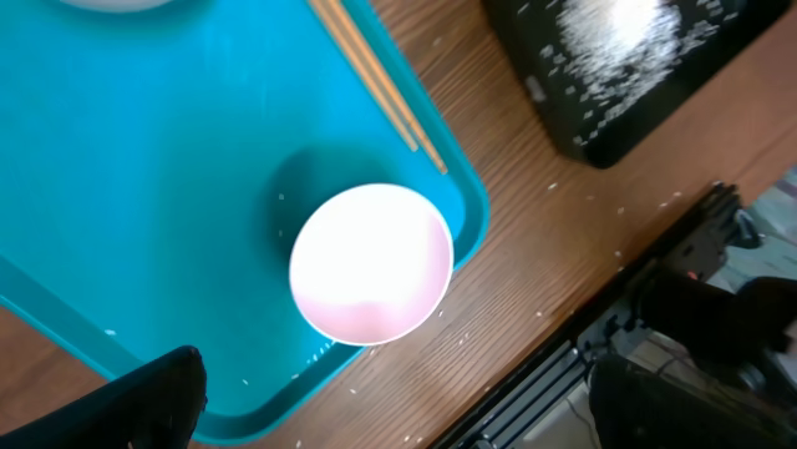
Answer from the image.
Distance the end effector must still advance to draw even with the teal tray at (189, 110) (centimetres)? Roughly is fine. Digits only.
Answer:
20
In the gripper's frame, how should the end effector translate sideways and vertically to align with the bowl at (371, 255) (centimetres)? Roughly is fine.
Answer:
left 2; down 8
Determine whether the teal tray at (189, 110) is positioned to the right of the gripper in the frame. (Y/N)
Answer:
N
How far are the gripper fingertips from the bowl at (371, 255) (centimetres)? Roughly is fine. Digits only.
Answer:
22
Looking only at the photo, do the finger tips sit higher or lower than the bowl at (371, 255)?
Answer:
lower
